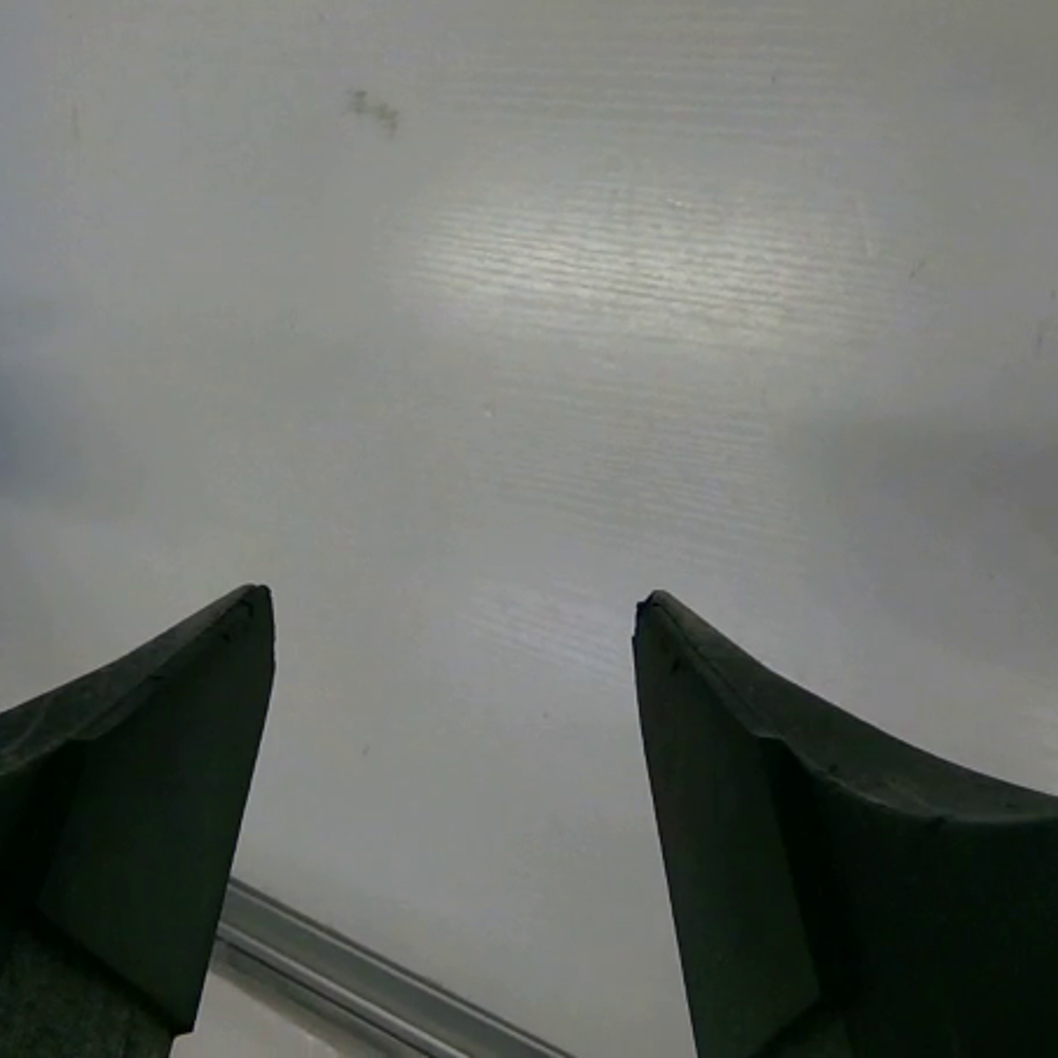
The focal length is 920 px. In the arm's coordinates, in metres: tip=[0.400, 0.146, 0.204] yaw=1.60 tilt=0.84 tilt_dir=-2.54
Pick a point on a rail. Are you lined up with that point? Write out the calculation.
Rail: pixel (349, 981)
Spot straight below the gripper: (758, 455)
Error right in the picture ≈ -0.191 m
Error up in the picture ≈ -0.288 m
Picture right, in the arm's axes = (cos(yaw), sin(yaw)) = (cos(1.60), sin(1.60)) = (-0.029, 1.000)
Picture up, in the arm's axes = (-sin(yaw), cos(yaw)) = (-1.000, -0.029)
Move = error right · picture right + error up · picture up = -0.191 · (-0.029, 1.000) + (-0.288) · (-1.000, -0.029) = (0.294, -0.183) m
Goal = tip + move = (0.400, 0.146) + (0.294, -0.183) = (0.694, -0.037) m
Length of the move = √(0.294² + (-0.183)²) = 0.346 m
Lined up (within 0.02 m)? 0.346 ≥ 0.02, so no
